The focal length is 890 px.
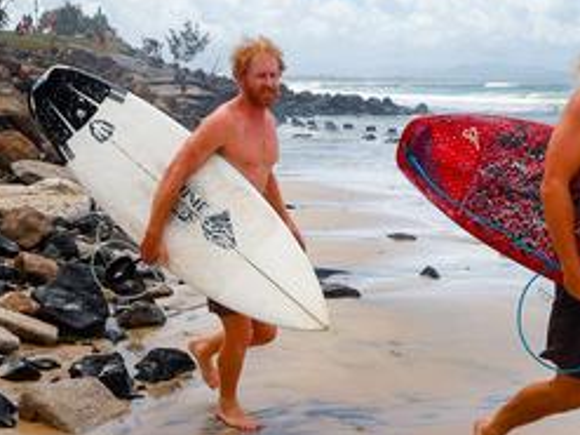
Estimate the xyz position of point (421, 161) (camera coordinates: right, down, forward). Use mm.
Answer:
(602, -257, 4311)

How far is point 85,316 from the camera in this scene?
5.93 m

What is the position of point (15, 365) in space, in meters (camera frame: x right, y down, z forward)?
(-1.57, 0.84, 4.90)

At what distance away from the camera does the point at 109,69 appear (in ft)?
163

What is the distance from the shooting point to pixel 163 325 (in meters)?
6.51

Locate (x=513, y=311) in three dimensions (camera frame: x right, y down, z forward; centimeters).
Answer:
(173, 75, 721)

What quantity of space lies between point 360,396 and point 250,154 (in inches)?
61.3

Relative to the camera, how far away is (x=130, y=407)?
4609 millimetres

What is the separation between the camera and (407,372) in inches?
216

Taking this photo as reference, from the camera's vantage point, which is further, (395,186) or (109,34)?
(109,34)

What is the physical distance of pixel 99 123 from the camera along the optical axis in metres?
5.89

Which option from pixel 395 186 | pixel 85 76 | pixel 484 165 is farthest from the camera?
pixel 395 186

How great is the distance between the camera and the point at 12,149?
481 inches

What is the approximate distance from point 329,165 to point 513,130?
1692 centimetres

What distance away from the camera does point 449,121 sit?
14.3 ft

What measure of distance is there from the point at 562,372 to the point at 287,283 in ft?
4.97

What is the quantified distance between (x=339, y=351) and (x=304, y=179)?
1156 centimetres

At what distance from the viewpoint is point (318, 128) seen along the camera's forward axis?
134ft

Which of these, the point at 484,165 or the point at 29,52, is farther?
the point at 29,52

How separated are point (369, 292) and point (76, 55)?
1716 inches

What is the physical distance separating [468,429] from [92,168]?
9.23 feet

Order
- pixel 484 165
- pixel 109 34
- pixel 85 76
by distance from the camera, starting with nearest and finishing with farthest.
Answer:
pixel 484 165 → pixel 85 76 → pixel 109 34

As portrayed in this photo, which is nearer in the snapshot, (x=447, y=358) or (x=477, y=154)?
(x=477, y=154)
